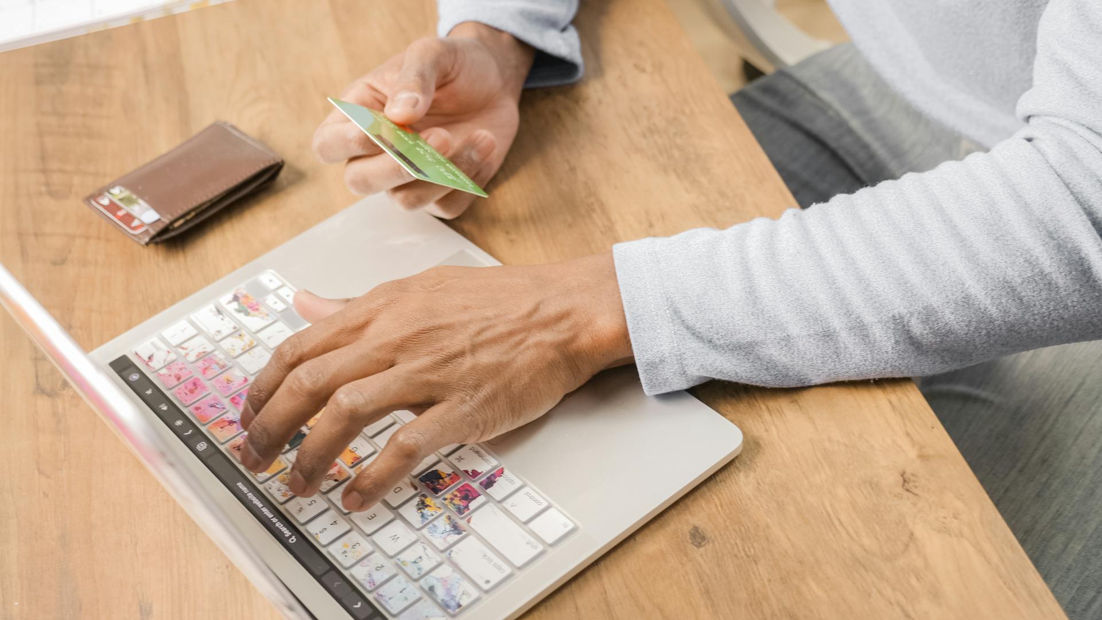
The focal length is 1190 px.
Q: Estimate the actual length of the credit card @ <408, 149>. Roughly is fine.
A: 10 cm
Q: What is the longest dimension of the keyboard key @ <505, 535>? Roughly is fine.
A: 3 cm
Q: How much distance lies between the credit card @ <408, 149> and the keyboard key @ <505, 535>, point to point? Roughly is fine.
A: 23 cm
